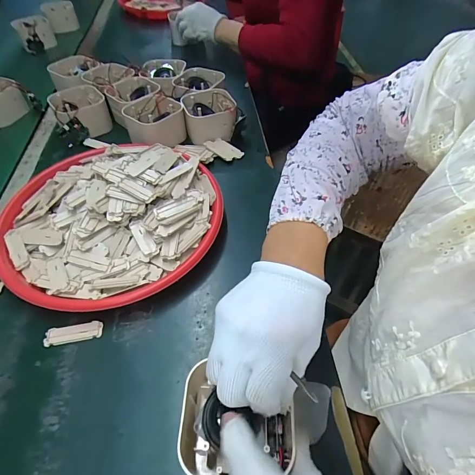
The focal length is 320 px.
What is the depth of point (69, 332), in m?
0.355
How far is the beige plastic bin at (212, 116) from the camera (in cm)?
58.4
